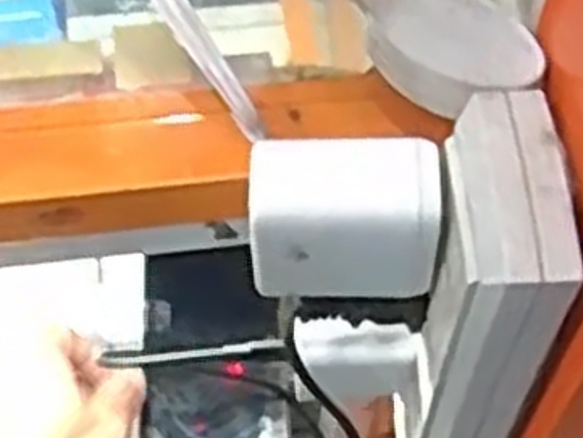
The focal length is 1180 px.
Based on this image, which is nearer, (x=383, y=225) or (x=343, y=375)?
(x=383, y=225)

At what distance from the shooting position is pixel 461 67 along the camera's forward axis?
347 millimetres

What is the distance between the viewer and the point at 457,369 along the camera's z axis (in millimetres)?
360

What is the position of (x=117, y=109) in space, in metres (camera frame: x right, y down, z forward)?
(-0.056, -0.036, 0.384)

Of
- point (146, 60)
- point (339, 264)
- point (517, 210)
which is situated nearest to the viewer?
point (517, 210)

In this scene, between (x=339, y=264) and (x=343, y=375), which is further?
(x=343, y=375)

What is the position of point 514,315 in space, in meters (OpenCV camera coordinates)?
(0.062, 0.027, 0.322)

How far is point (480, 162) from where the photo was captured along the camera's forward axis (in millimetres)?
332

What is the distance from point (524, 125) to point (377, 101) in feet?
0.218

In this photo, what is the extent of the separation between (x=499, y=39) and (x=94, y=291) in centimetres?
47.6

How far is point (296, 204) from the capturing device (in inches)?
13.26

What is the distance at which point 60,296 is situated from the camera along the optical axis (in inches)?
30.30

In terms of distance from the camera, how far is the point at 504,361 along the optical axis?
0.351m

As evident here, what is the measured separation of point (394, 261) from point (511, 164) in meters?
0.049

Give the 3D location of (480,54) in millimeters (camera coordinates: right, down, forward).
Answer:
(57, -49, 349)

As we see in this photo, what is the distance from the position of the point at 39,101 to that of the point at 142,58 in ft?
0.124

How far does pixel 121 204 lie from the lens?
0.374m

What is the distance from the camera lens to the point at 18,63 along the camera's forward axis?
0.395 m

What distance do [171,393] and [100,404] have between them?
87 millimetres

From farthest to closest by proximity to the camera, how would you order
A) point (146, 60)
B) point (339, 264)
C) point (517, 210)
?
1. point (146, 60)
2. point (339, 264)
3. point (517, 210)

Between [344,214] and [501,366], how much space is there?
0.230 ft

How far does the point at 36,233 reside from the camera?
0.380m
